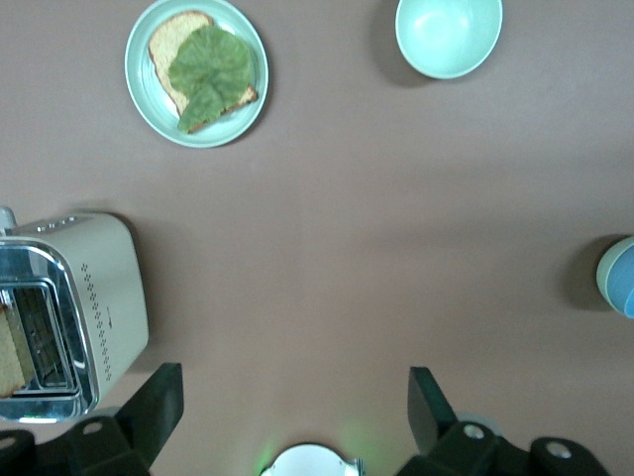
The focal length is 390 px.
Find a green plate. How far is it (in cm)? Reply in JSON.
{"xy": [151, 98], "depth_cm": 55.0}
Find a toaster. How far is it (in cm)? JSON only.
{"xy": [71, 288], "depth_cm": 45.3}
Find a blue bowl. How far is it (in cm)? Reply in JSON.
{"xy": [446, 37], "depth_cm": 52.8}
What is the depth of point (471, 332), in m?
0.658
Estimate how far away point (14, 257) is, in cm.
43.6
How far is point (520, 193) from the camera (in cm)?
59.5
